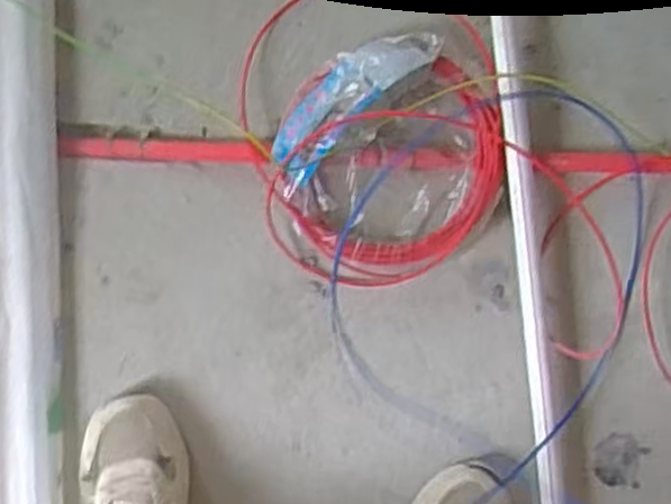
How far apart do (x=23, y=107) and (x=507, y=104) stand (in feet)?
1.644

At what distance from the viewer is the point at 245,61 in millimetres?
928

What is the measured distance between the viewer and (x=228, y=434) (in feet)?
3.203

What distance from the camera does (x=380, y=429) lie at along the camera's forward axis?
969 millimetres

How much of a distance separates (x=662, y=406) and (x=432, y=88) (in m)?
0.431

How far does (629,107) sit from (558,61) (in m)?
0.093

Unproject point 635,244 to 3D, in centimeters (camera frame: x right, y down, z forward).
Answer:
(32.4, -0.8, 94.8)

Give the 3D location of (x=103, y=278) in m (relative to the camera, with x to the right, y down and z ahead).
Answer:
(-0.253, 0.029, 0.953)

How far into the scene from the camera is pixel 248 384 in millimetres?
971

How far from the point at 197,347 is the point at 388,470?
252mm

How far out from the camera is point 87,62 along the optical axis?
94.2cm

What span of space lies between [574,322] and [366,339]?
0.230 metres

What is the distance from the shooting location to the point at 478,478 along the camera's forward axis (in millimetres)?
937

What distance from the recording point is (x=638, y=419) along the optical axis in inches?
38.27

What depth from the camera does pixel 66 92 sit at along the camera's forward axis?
0.950 meters

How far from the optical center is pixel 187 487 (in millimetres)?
954

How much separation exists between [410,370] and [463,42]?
0.358m

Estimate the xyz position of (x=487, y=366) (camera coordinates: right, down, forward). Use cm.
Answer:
(16.7, 12.6, 96.6)
